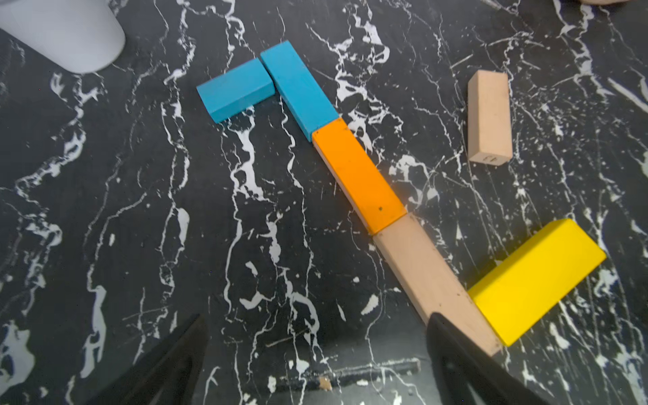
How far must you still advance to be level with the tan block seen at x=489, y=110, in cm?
~12.7 centimeters

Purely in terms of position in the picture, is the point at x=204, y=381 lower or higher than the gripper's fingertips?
Lower

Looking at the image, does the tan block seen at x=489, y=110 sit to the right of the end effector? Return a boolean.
True

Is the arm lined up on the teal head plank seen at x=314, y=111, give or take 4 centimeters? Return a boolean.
False

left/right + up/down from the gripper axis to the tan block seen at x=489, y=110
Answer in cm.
13.7 centimeters right, 6.4 centimeters up

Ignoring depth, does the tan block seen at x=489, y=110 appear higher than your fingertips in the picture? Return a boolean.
True

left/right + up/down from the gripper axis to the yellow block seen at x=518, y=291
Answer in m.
0.124 meters right, 0.024 meters down

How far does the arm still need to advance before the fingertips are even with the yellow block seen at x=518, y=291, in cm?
~3.7 centimeters

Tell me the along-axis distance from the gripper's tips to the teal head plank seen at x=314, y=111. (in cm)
~13.1 centimeters

